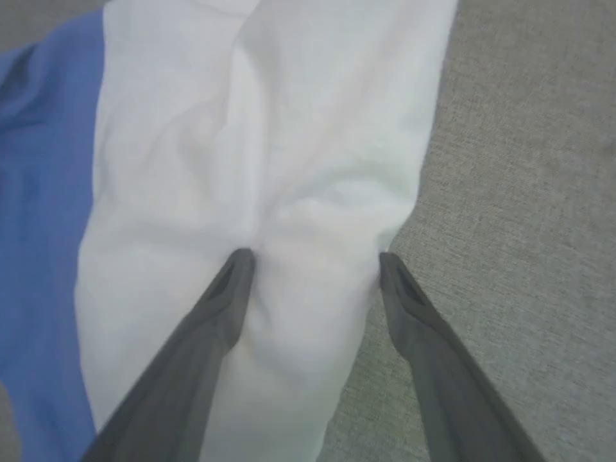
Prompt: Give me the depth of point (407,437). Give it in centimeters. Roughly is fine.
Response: Approximately 12 centimeters

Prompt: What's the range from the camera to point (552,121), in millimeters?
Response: Approximately 136 millimeters

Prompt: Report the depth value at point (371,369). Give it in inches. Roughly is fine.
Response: Approximately 5 inches

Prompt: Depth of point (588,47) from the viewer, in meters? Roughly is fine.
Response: Approximately 0.14 meters

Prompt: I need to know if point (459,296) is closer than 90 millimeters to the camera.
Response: No

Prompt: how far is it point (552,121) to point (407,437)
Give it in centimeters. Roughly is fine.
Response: Approximately 14 centimeters

